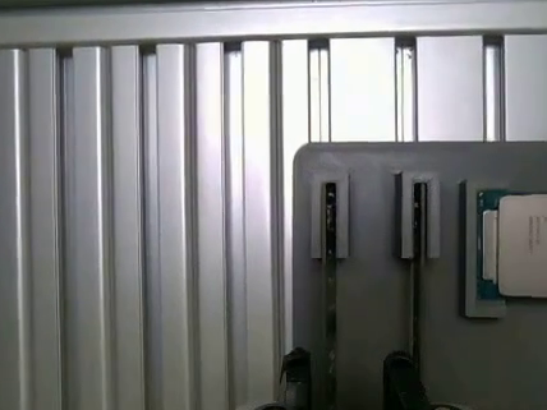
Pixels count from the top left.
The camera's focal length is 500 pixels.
How much distance separates the camera from the gray parts holder at (511, 358)? Answer: 20.7 centimetres.
Measure the processor chip at (536, 245) to the ram at (331, 308), straight line. Answer: 8.7 centimetres.
Now determine: the spot at pixel (385, 17) or the processor chip at (536, 245), which is farther from the camera? Answer: The spot at pixel (385, 17).
